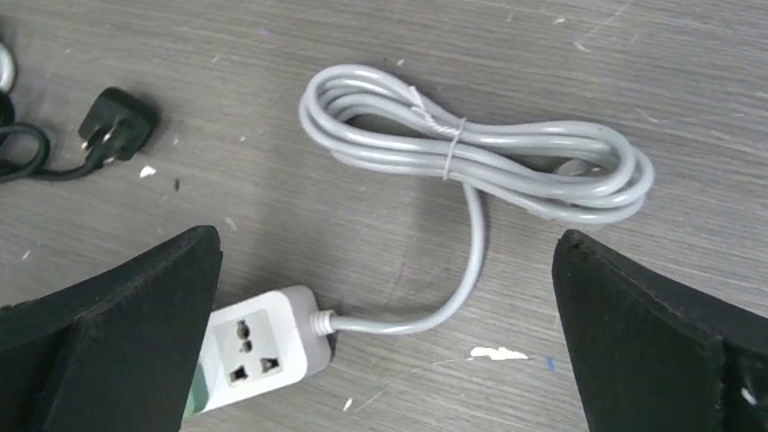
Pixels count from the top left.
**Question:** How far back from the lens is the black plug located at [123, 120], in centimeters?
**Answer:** Somewhere near 32.6 centimeters.

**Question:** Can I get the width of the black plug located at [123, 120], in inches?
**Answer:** 1.4 inches, roughly.

